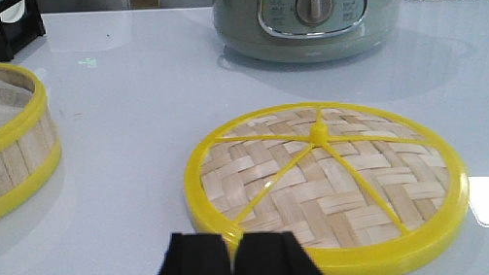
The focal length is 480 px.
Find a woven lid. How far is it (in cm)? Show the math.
Position in the image: (367, 187)
Endpoints: (198, 146), (457, 228)
Size in pixels = √((457 - 198)² + (228 - 146)²) = 272 px
Real size ≈ 21.0 cm
Depth = focal length · real size / size in pixels = 480 · 21.0 / 272 = 37.1 cm
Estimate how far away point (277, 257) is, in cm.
10.4
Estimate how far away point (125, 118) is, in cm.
52.1
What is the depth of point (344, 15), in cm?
53.5
